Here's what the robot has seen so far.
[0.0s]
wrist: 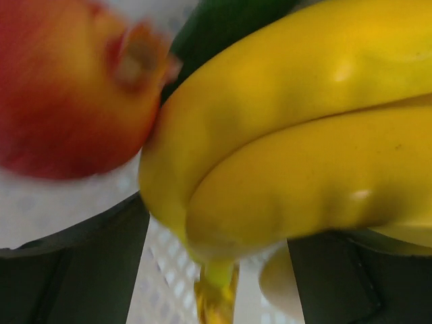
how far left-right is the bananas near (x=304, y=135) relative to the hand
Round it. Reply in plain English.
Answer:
Relative to the jaws, the side-to-side position of the bananas near (x=304, y=135) is 1 inch to the right.
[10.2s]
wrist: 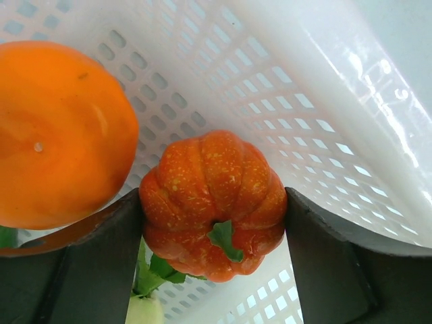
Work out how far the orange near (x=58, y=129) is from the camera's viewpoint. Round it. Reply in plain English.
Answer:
Relative to the camera, the orange near (x=58, y=129) sits at a depth of 4 inches.
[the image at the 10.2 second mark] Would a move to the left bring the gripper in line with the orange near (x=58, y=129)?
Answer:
Yes.
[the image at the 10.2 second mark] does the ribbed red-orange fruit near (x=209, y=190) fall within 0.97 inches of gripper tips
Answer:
No.
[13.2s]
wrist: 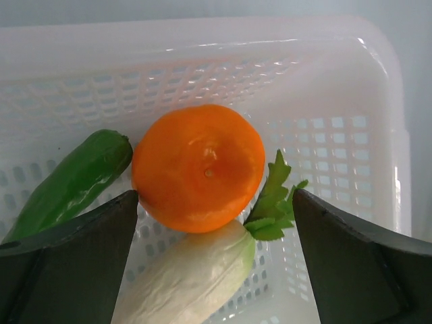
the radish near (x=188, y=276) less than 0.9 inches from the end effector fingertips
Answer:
No.
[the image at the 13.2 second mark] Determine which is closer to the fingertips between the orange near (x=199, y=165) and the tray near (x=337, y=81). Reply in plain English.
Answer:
Between the tray near (x=337, y=81) and the orange near (x=199, y=165), the end-of-arm tool is nearest to the orange.
